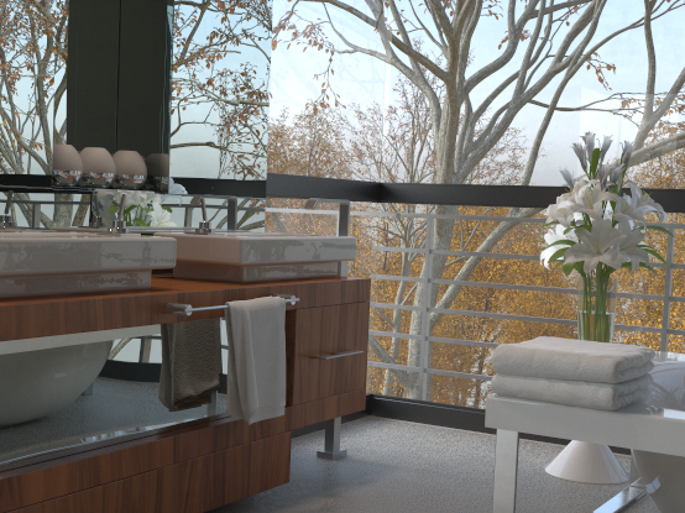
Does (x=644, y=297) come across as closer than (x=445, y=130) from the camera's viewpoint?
Yes

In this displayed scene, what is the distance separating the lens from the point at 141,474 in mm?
2901

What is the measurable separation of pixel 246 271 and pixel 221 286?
19 cm

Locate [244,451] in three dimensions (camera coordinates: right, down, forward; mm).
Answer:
(-301, 597, 3326)

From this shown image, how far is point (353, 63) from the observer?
23.6ft

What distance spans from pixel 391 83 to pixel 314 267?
4024 millimetres

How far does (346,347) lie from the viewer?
386cm

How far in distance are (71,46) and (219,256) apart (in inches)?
33.8

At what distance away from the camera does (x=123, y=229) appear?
10.1ft

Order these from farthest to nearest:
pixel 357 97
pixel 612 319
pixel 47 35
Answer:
1. pixel 357 97
2. pixel 612 319
3. pixel 47 35

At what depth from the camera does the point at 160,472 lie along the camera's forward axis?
297 cm

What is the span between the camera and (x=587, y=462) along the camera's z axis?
405 centimetres

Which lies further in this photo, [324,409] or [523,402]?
[324,409]

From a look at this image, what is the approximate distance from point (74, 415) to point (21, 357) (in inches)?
9.9

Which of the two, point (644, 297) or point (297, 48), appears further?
point (644, 297)

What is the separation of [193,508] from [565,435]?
1099 mm

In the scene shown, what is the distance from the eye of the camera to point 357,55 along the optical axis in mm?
7205

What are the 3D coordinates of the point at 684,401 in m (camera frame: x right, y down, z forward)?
(1.06, 0.45, 3.48)

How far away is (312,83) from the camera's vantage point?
6643 mm

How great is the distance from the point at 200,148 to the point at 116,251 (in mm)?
1007

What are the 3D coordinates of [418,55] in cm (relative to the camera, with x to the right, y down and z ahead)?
(111, -296, 1634)

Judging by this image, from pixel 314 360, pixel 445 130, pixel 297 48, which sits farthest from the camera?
pixel 445 130

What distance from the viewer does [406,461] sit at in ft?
13.8
